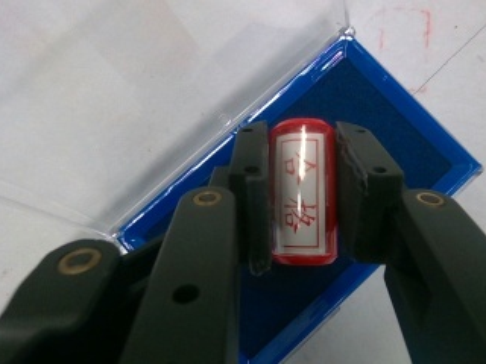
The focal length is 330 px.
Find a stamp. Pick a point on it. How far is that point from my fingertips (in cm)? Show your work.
Where the fingertips would meet: pixel (292, 167), depth ≈ 10.8 cm
Stamp: pixel (302, 190), depth ≈ 10.3 cm
Ahead = object depth - fingertip depth = 10.3 - 10.8 = -0.5 cm
Right of the fingertips ≈ 0.3 cm
Down from the fingertips ≈ 0.7 cm
Straight-line distance = √(ahead² + right² + down²) = √((-0.5)² + 0.3² + 0.7²) = 0.9 cm
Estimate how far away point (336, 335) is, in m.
0.145
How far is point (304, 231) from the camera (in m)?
0.102
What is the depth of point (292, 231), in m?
0.102
